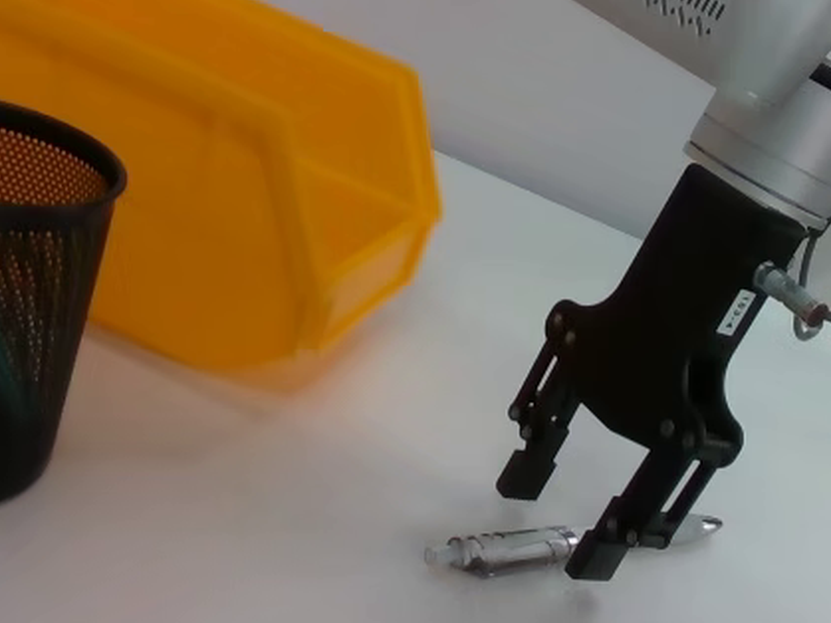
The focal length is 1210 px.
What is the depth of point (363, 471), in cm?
47.4
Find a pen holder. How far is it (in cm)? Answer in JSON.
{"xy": [2, 314], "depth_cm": 35.3}
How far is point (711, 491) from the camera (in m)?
0.565
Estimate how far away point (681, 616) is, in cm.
46.4
